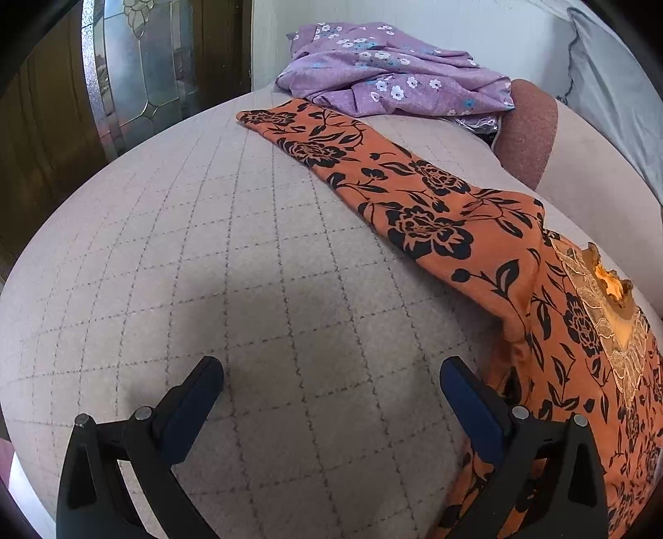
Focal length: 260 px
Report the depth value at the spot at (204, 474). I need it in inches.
Somewhere near 3.4in.
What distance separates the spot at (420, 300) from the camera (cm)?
Maybe 16.3cm.
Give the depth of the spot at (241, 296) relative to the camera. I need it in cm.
It's 15.2cm away.
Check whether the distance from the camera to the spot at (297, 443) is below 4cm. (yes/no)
No.
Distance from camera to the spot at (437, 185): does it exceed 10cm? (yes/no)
Yes.
